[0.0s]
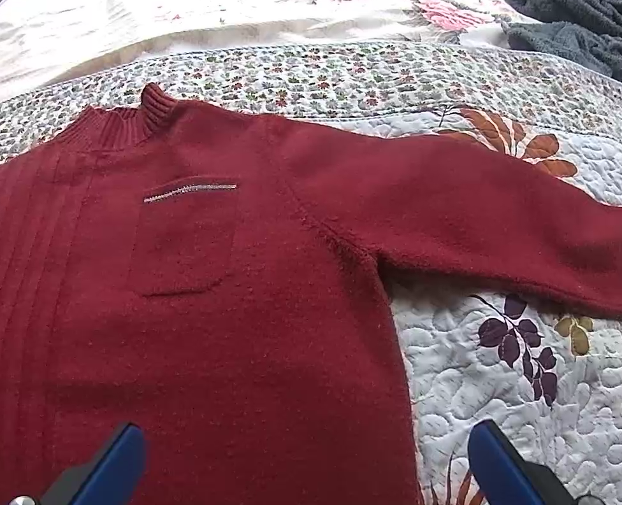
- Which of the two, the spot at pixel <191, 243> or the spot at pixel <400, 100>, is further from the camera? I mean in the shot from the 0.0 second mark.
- The spot at pixel <400, 100>.
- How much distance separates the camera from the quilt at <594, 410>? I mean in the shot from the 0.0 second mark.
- About 23.5 centimeters.
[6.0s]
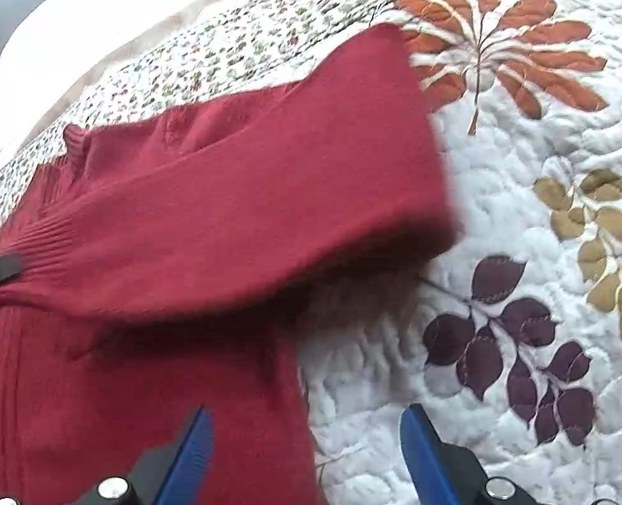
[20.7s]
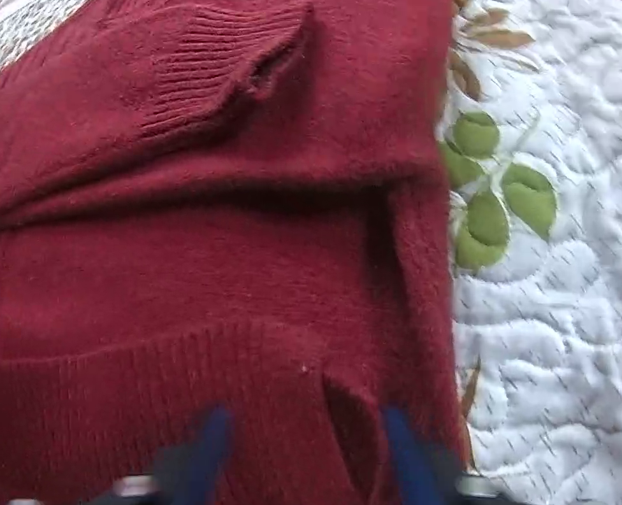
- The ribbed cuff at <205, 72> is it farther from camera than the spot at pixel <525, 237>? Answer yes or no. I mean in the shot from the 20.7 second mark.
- Yes.
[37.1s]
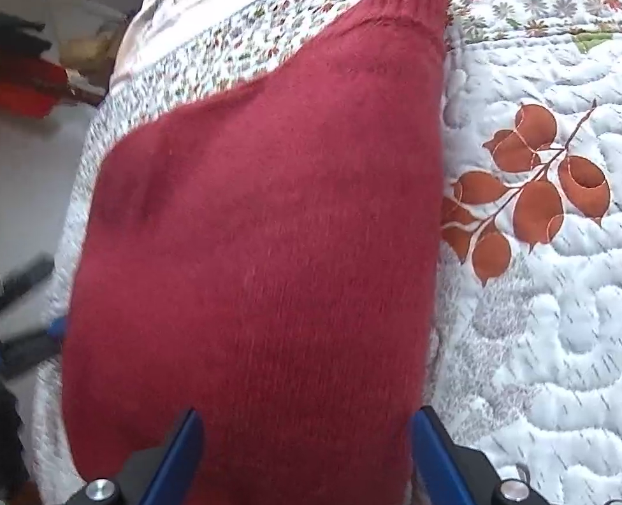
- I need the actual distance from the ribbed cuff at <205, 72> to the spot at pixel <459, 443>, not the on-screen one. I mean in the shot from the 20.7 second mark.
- About 17.8 centimeters.
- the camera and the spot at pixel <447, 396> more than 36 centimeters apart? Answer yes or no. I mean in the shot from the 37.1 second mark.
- No.
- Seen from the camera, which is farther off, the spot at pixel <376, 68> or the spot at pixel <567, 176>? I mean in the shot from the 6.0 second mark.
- The spot at pixel <376, 68>.
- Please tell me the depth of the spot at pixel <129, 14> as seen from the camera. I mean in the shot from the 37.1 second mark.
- About 189.6 centimeters.
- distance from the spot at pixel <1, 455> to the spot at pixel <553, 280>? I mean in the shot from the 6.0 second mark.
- About 40.7 centimeters.
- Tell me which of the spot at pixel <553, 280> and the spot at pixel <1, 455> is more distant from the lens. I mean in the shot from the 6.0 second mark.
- The spot at pixel <1, 455>.
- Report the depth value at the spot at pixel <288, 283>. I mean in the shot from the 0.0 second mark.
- About 27.6 centimeters.
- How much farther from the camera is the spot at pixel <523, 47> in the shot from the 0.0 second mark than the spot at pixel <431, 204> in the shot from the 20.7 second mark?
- 35.5 centimeters.
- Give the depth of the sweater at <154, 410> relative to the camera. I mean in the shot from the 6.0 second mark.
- About 19.2 centimeters.
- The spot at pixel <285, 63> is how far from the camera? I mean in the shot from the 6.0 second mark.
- About 30.3 centimeters.
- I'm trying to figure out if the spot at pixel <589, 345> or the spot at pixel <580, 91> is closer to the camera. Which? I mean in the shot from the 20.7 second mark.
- The spot at pixel <589, 345>.
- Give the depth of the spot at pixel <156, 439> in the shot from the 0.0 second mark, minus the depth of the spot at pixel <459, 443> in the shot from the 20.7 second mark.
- 11.1 centimeters.
